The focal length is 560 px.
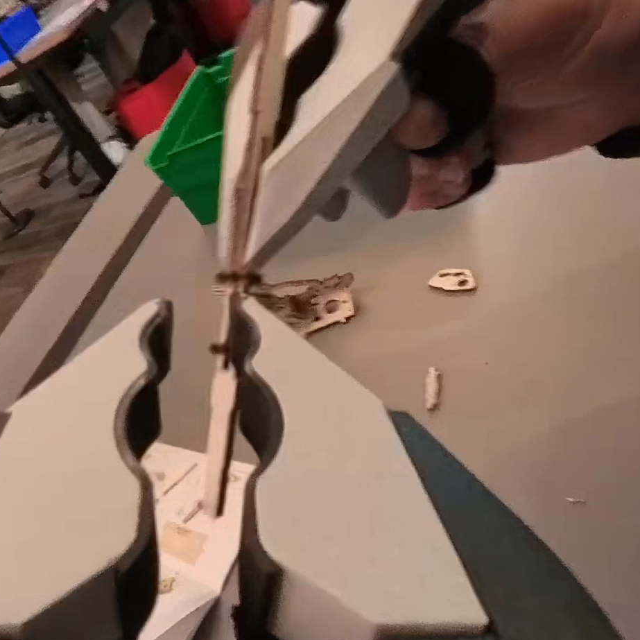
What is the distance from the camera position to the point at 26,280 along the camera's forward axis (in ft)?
8.15

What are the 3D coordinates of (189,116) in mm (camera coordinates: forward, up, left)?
(685, 247, 167)

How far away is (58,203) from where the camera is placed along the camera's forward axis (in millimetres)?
3008

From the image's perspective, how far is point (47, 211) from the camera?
299.4cm

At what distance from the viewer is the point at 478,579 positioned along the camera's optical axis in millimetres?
71

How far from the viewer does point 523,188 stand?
485 millimetres

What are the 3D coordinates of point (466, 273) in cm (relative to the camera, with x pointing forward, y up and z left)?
(43.7, 3.0, -9.7)

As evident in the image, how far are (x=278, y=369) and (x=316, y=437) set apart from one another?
20 mm

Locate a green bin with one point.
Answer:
[191,142]

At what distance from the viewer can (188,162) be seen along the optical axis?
0.58m

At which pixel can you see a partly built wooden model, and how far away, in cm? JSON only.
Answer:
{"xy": [313, 307], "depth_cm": 47.0}

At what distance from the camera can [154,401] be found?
0.332 ft

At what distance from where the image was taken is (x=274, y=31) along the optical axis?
0.17m
